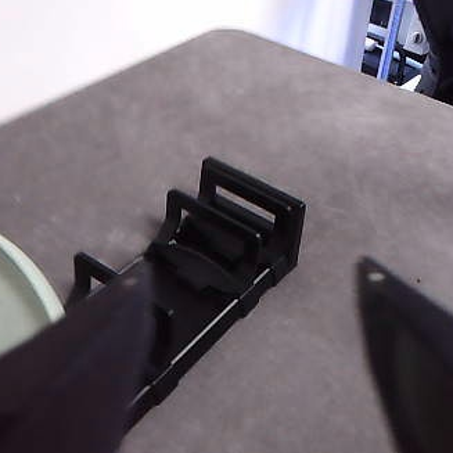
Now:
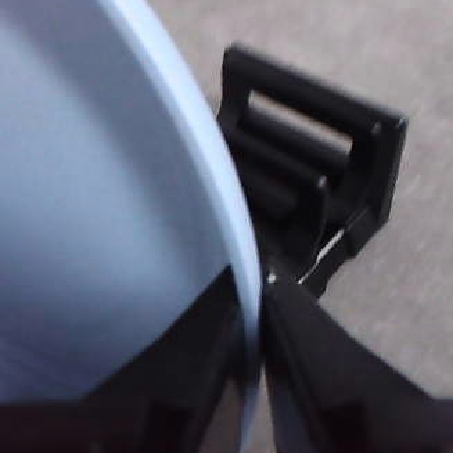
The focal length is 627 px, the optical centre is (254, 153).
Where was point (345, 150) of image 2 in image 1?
[271, 220]
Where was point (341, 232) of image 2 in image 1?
[268, 269]
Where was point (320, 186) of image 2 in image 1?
[257, 237]
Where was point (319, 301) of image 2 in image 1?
[254, 309]
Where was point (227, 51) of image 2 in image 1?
[206, 158]
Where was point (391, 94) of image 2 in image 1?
[303, 190]
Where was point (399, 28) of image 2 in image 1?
[311, 147]
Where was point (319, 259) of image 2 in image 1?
[254, 284]
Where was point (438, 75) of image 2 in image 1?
[333, 179]
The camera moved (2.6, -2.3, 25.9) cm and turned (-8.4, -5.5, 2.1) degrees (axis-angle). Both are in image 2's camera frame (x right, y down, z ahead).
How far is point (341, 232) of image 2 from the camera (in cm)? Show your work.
In image 1: (268, 269)
Lens distortion: small
Without the rotation = (268, 269) rotated by (8.4, 5.5, -2.1) degrees = (330, 175)
Parallax in y = 175 − 232 = -57 px
Pixels from centre = 175 − 153 = 22 px
Depth = (focal length × move down − pixels from centre × move ahead) / parallax = (627 × (-2.3) − 22 × 25.9) / (-57) = (-1442.1 − 569.8) / (-57) = -2011.9 / (-57) = 35.3 cm
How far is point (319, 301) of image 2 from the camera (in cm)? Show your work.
In image 1: (254, 309)
Lens distortion: small
Without the rotation = (254, 309) rotated by (8.4, 5.5, -2.1) degrees = (318, 213)
Parallax in y = 213 − 301 = -88 px
Pixels from centre = 213 − 153 = 60 px
Depth = (focal length × move down − pixels from centre × move ahead) / parallax = (627 × (-2.3) − 60 × 25.9) / (-88) = (-1442.1 − 1554) / (-88) = -2996.1 / (-88) = 34.0 cm
